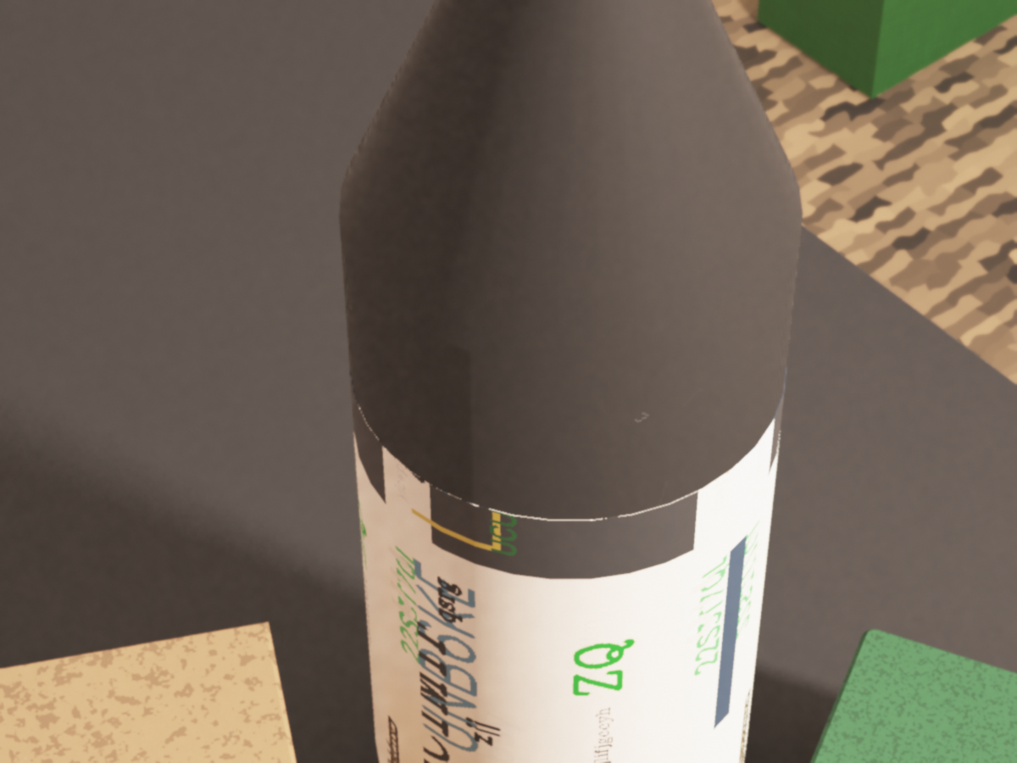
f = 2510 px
Q1. Depth-wise, which is further back, the point at (597,84) or the point at (414,528)? Tell me briefly.
A1. The point at (414,528) is farther.

Q2. What's the camera's distance to the point at (823,109)? Measure in millimeters. Tell me briefly.
A2. Approximately 1843 mm.

Q3. Am I right that the point at (489,721) is closer to the camera than the point at (352,638), or not?
A3. yes

